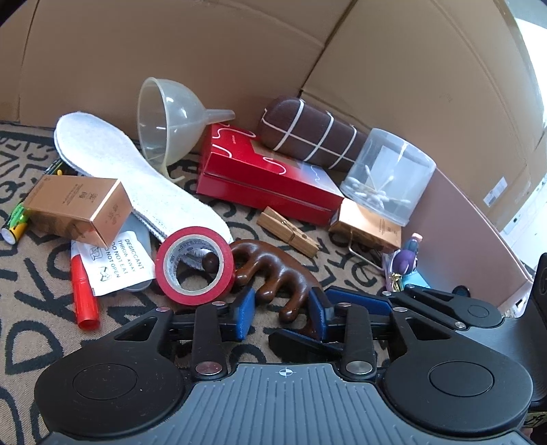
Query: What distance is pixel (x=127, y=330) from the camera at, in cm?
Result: 7.4
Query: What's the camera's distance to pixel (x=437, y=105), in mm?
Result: 304
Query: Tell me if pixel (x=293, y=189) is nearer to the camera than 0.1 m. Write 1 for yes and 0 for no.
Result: 0
